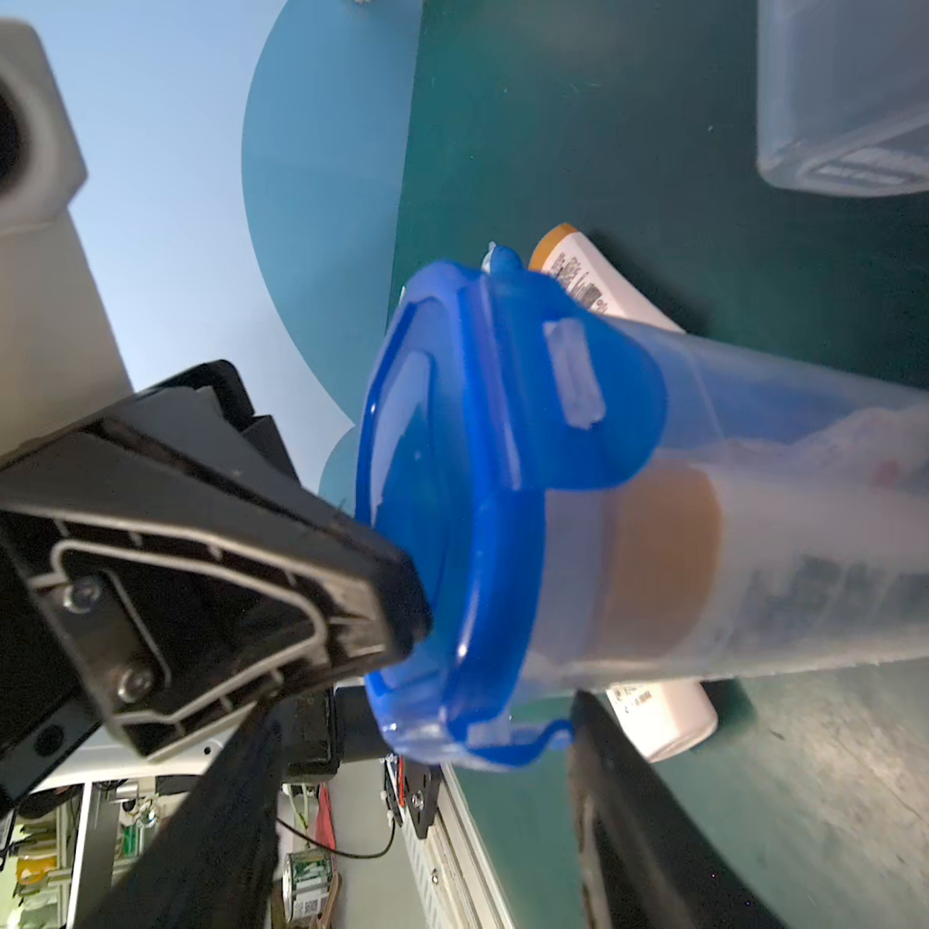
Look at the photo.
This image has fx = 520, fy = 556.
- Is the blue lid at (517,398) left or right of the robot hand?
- I'd say right.
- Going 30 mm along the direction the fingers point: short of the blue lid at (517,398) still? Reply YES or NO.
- NO.
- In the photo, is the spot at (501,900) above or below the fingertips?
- The spot at (501,900) appears below the fingertips in the photo.
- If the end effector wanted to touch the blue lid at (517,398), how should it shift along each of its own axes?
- It's 16 mm right, 56 mm up and 14 mm forward.
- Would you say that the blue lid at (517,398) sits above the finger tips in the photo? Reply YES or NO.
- YES.
